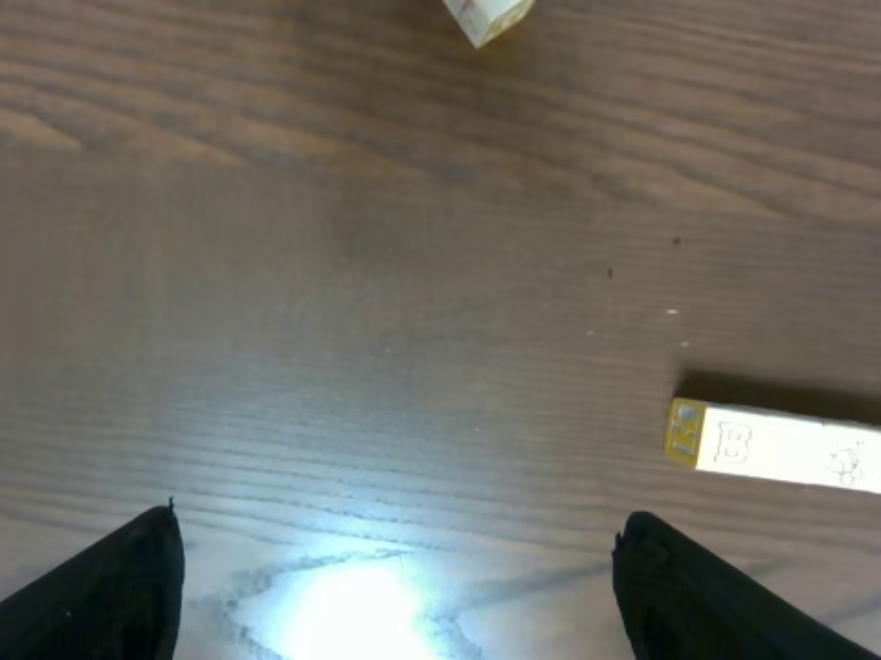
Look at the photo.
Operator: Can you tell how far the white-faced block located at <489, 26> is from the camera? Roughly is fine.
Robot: approx. 11 in
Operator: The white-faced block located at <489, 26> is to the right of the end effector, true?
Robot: yes
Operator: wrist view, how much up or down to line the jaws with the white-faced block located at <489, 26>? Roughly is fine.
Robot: up 3 in
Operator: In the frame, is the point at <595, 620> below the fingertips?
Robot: yes
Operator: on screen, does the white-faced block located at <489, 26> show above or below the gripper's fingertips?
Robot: above
